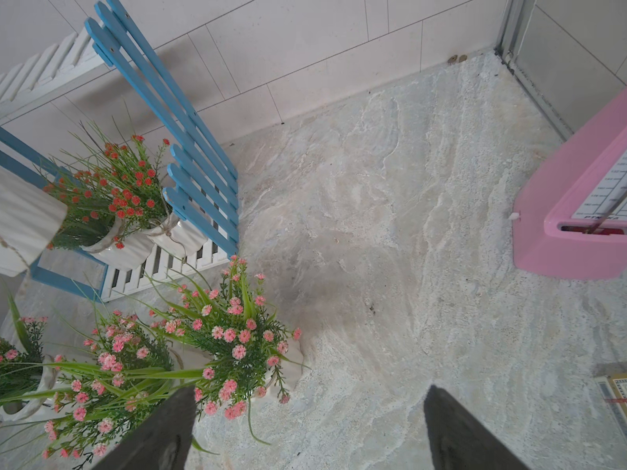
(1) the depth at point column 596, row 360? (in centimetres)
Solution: 26.4 cm
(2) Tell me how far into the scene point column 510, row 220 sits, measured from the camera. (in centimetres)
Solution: 35.3 cm
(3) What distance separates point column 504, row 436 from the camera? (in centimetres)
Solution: 25.6 cm
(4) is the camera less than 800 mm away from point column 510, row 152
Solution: yep
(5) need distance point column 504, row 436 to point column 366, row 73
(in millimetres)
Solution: 598 mm
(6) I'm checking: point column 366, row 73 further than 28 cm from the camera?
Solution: yep
